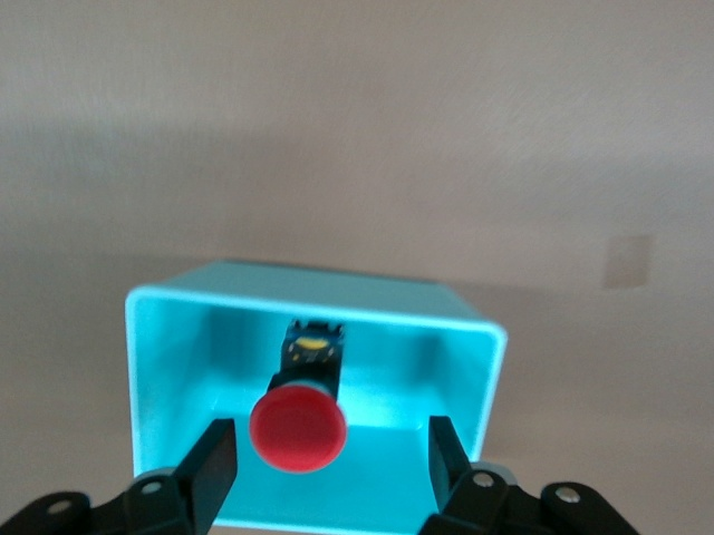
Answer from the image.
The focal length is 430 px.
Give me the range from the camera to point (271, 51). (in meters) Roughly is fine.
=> 0.20 m
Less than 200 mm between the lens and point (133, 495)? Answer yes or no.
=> yes
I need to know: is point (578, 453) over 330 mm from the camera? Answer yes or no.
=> no
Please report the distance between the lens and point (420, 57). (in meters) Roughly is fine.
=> 0.20 m
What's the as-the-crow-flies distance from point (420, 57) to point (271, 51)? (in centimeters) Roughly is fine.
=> 7 cm
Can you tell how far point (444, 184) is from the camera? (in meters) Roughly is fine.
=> 0.21 m
